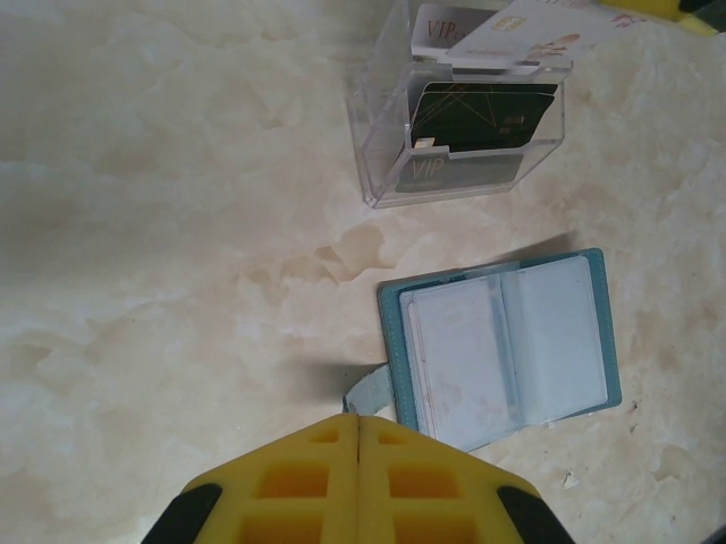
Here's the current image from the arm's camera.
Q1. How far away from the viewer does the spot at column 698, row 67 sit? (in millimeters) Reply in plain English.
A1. The camera is 383mm from the spot at column 698, row 67.

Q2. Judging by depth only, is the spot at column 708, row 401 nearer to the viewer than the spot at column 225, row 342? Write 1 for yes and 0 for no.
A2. 0

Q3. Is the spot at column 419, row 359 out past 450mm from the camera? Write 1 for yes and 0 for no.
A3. 0

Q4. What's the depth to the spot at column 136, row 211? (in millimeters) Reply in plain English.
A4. Around 194mm.

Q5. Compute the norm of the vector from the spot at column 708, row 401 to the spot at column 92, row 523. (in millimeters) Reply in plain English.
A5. approx 443mm

